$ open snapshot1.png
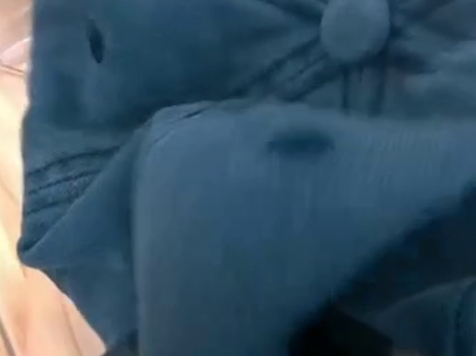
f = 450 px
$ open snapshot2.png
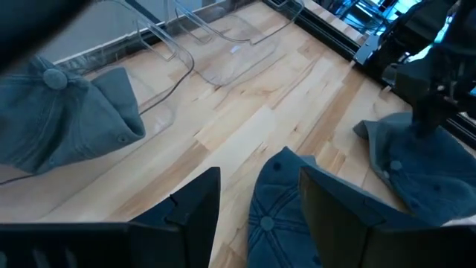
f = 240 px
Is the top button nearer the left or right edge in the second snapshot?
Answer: Left.
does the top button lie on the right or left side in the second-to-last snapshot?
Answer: Right.
